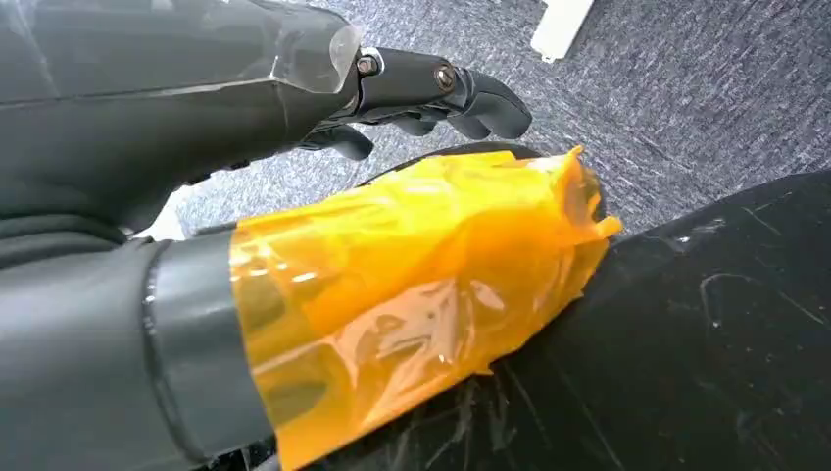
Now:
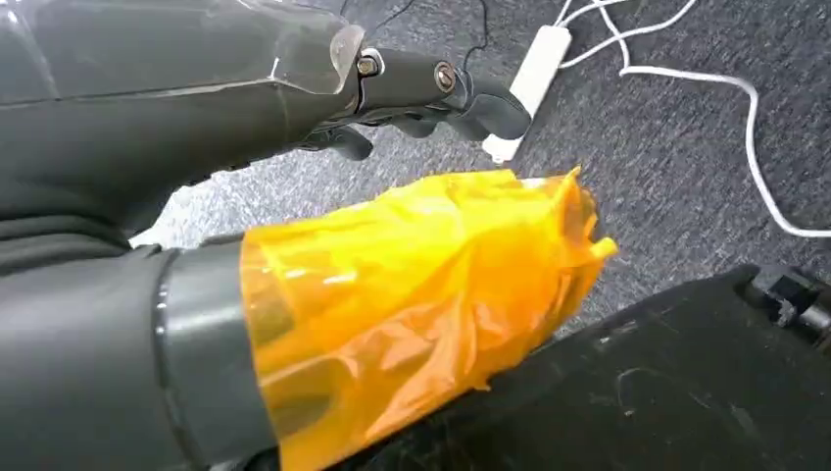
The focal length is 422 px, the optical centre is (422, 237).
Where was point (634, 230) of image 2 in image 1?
[701, 135]
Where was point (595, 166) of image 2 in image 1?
[660, 61]
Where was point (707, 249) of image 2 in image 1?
[788, 155]
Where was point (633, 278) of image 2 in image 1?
[695, 189]
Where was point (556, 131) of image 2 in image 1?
[616, 22]
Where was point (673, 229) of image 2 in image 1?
[749, 132]
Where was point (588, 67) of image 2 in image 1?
out of view
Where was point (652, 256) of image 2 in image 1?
[720, 165]
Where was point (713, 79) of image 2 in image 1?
out of view
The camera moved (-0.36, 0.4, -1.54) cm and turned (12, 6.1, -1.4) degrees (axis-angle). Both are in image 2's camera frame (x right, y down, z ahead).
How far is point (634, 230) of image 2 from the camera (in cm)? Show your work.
Same point in image 1: (701, 135)
Lens distortion: small
Without the rotation = (701, 135) rotated by (-12, -6.1, 1.4) degrees = (636, 234)
Parallax in y = 234 - 230 = 4 px, too small to triangulate
Estimated depth ~ 50.2 cm
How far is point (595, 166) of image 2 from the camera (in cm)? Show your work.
Same point in image 1: (660, 61)
Lens distortion: small
Without the rotation = (660, 61) rotated by (-12, -6.1, 1.4) degrees = (595, 168)
Parallax in y = 168 - 166 = 2 px, too small to triangulate
Estimated depth ~ 55.0 cm
